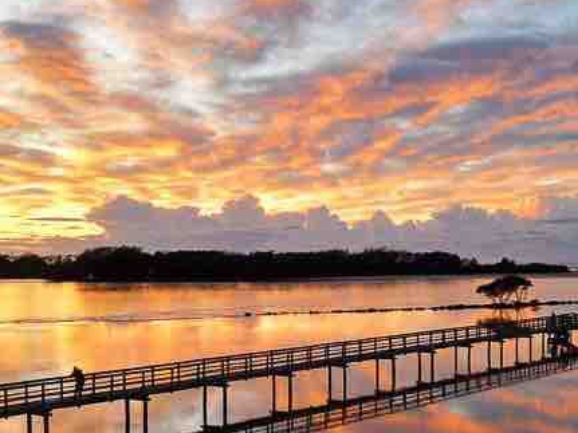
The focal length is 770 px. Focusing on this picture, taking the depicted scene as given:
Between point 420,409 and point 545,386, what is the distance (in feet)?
34.9

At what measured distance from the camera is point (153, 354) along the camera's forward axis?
63.0 meters

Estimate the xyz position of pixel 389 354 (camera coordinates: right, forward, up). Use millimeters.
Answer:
(6153, 46473, -8533)

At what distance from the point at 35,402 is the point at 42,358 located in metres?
34.3

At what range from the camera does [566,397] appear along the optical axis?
41.4 metres

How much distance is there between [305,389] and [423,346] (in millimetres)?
8755

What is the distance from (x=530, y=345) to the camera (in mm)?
62893

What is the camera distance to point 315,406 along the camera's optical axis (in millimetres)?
39598

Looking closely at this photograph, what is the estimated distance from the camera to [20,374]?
170ft

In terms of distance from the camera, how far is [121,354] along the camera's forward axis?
64.2 m

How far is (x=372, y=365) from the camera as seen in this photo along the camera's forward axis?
195ft

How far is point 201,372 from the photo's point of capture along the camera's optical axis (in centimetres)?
3627

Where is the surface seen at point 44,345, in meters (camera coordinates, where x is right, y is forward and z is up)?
(-22.83, 72.10, -12.26)

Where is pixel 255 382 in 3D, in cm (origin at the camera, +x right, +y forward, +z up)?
(-222, 5095, -1124)

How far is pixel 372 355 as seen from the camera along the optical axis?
1791 inches
